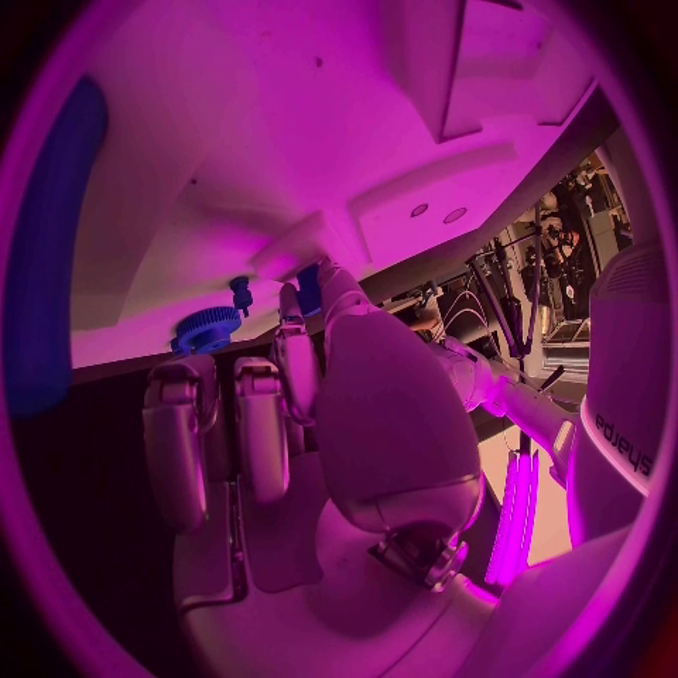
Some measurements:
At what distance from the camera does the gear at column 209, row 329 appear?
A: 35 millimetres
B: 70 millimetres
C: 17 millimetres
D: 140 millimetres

D

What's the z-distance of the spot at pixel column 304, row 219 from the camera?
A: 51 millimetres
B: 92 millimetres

B

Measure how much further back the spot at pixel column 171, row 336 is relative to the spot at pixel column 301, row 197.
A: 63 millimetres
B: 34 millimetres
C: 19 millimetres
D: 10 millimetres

A

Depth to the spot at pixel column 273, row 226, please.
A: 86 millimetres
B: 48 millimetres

A

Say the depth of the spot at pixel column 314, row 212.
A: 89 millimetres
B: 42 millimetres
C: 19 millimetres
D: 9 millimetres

A

